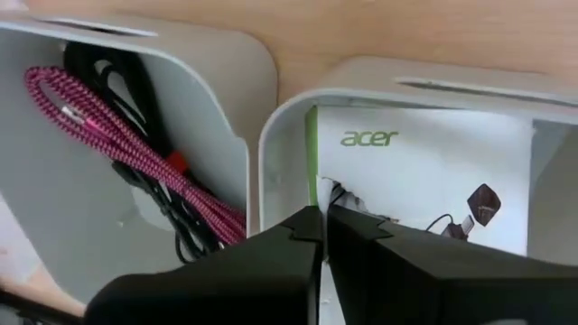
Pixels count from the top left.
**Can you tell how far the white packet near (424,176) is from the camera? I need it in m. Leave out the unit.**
0.113

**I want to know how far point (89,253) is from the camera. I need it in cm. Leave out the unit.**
22.0

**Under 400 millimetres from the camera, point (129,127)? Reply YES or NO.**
YES

